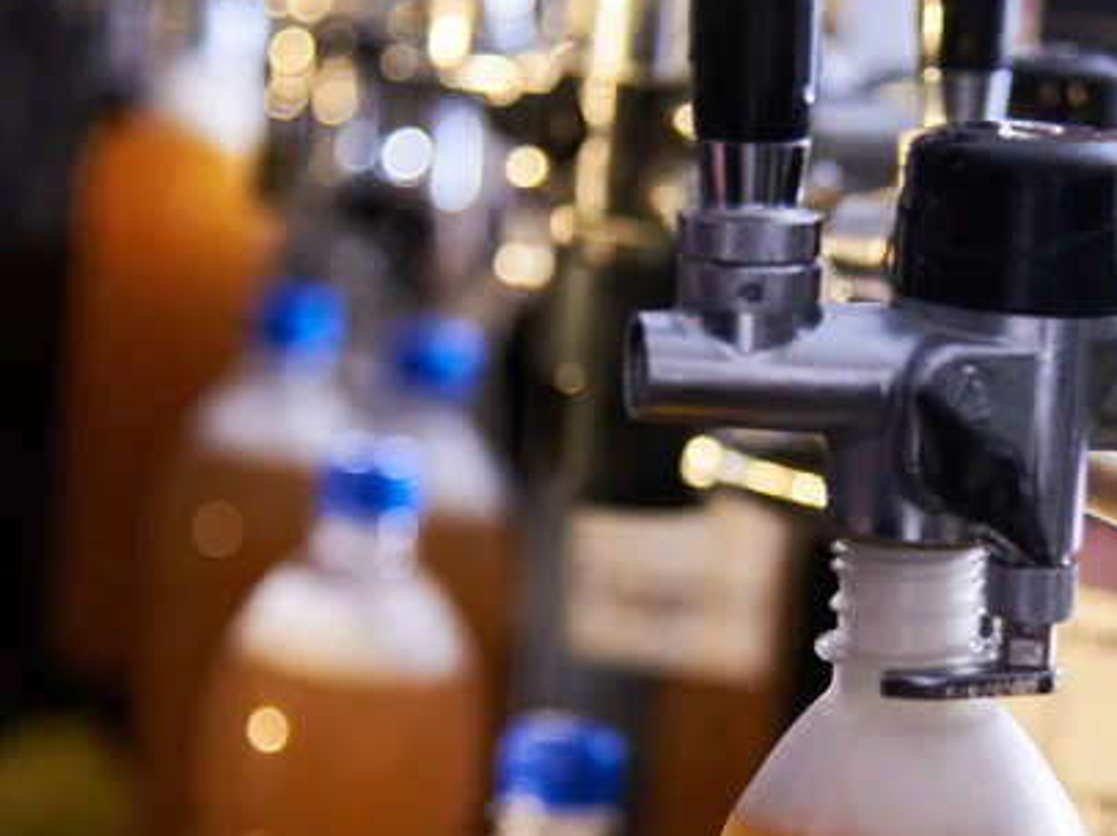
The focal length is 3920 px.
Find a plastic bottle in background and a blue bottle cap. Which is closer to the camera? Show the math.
Plastic bottle in background: at (204, 584), depth ≈ 143.1 cm
Blue bottle cap: at (562, 763), depth ≈ 95.7 cm
Comparison: 95.7 < 143.1
Closer to the camera: blue bottle cap
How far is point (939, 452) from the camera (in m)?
0.656
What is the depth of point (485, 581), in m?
1.348
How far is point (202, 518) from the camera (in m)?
1.419
